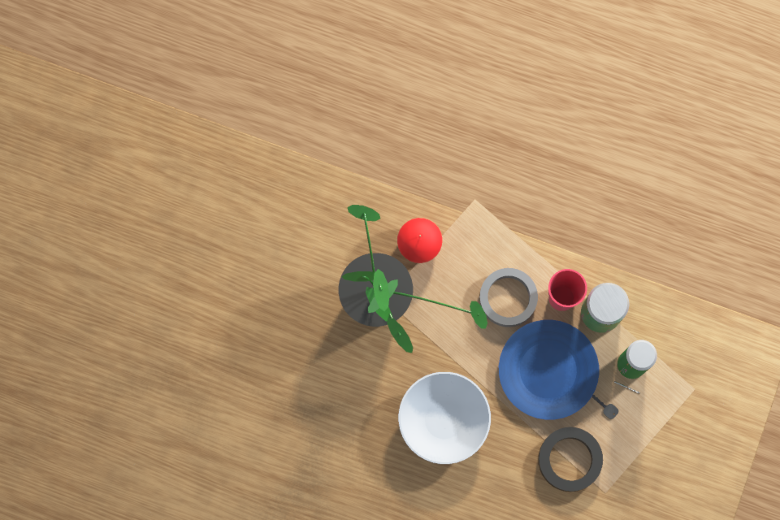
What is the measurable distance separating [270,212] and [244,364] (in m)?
0.283

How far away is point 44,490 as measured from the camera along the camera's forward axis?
10.455 feet

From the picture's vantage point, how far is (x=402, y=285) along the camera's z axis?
3.134 m

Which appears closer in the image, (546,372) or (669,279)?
(546,372)

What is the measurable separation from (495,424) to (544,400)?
0.098 meters

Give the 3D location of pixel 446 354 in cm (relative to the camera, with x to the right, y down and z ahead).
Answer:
(10.2, 17.1, 323.1)

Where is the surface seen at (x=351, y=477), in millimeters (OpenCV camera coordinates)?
(-69, 387, 3191)

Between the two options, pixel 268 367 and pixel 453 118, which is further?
pixel 453 118

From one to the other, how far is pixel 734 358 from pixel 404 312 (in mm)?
610

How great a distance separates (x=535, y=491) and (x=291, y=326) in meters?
0.529

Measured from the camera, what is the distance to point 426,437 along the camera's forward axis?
3199 millimetres

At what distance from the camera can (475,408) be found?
3.196 meters

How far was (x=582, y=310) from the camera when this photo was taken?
3.206m

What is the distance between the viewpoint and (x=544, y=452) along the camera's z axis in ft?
10.417

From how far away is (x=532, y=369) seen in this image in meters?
3.222

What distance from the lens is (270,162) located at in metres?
3.296
